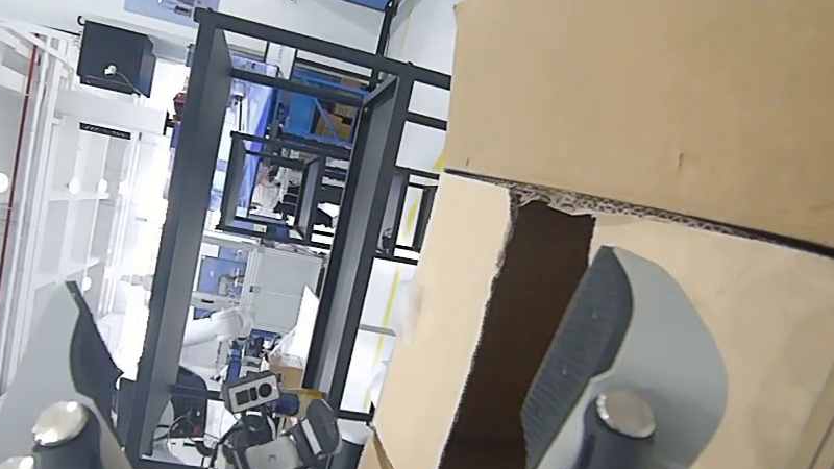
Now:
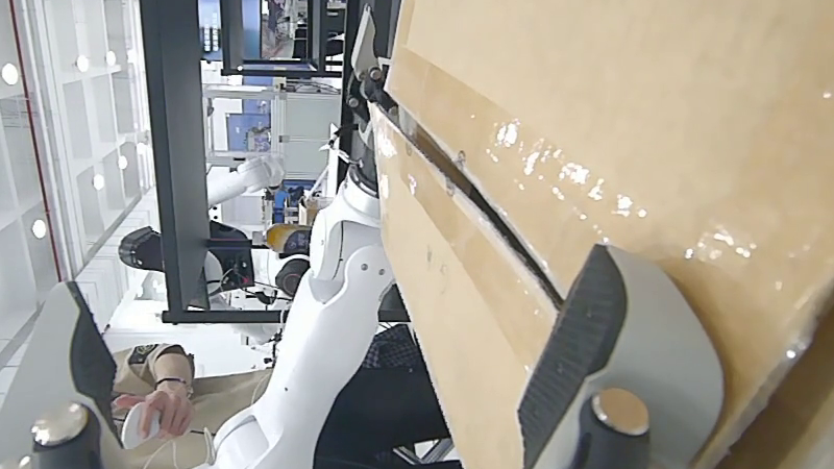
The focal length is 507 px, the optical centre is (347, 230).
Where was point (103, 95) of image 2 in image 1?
[85, 218]
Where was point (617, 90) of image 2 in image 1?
hidden
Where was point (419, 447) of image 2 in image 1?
out of view
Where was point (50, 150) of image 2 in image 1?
[13, 266]
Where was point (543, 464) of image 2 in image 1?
on the gripper
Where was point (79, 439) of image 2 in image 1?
on the gripper
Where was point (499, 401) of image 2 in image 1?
out of view
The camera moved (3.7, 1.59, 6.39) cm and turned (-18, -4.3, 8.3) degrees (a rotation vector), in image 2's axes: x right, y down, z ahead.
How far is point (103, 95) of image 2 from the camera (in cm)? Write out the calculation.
Same point in image 1: (85, 218)
Lens distortion: small
Corrected for the turn = (85, 218) rotated by (18, 4.3, -8.3) degrees = (110, 93)
Disparity in x = 110 - 103 = 7 px, too small to triangulate
Depth ≈ 532.1 cm
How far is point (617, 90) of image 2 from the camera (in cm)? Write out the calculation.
Same point in image 1: hidden, so can't triangulate
Depth ≈ 11.4 cm
